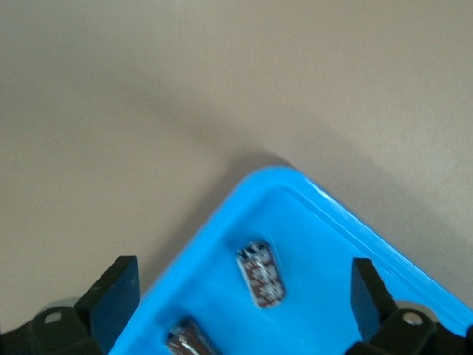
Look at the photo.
Prompt: Left/right offset of the dark electrolytic capacitor at x=257, y=263 with respect to the end effector? Report lengths in cm. Return JSON. Use signs: + is right.
Response: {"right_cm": 0.2}

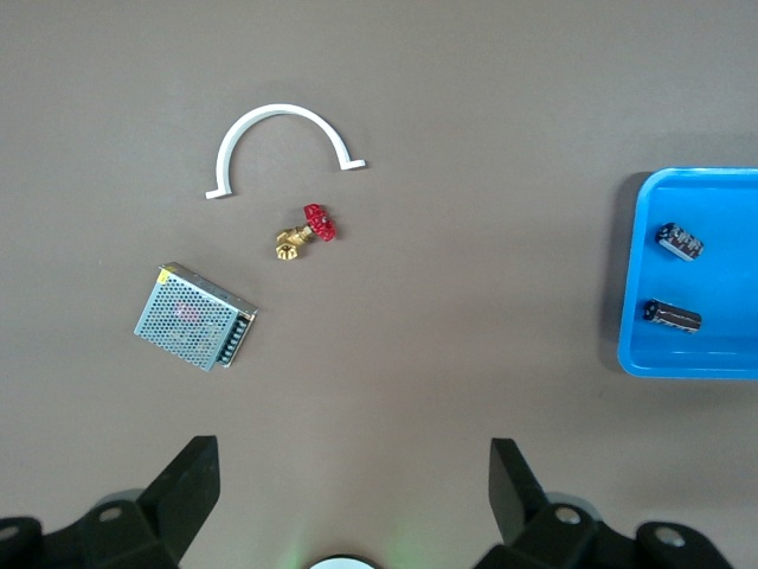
Prompt: Left/right offset of the red valve at x=316, y=216 with respect to the end effector? Report lengths in cm. Return JSON. Count right as positive.
Response: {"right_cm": -7.0}

